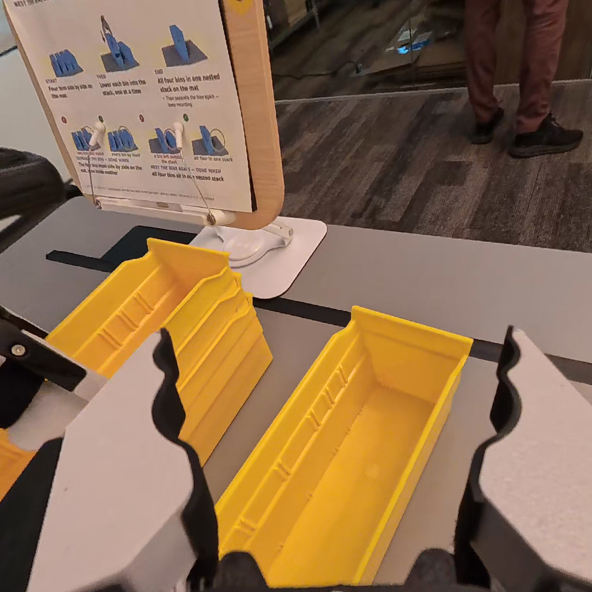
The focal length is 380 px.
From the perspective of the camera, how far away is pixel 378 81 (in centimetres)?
293.5

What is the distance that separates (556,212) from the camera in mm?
1460

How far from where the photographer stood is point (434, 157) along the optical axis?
2.014 m

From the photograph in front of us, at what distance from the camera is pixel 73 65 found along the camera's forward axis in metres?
0.476

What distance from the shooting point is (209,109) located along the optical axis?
0.395 meters

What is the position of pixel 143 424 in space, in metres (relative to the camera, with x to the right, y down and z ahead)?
(-0.033, 0.030, 0.087)

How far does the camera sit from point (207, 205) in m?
0.426

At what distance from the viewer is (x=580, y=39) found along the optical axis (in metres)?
1.996

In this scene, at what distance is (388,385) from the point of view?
0.372m

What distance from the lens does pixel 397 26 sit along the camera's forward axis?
3692mm
